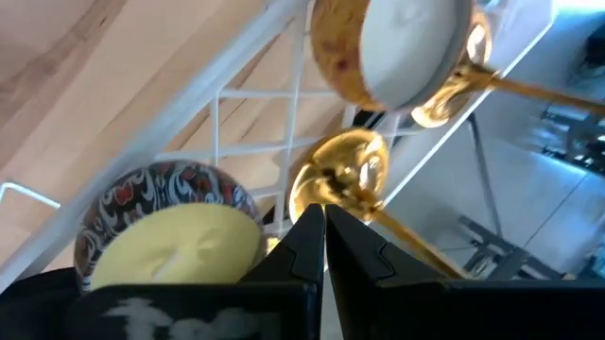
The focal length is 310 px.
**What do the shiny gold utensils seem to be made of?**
They seem to be made of polished, gold-coloured metal.

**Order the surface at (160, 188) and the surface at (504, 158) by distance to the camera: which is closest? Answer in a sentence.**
The surface at (160, 188) sits closer.

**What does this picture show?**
A black gripper is close to a white wire rack holding patterned cups or bowls and shiny gold utensils, with a wooden surface beneath.

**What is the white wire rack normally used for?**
Holding or drying dishes

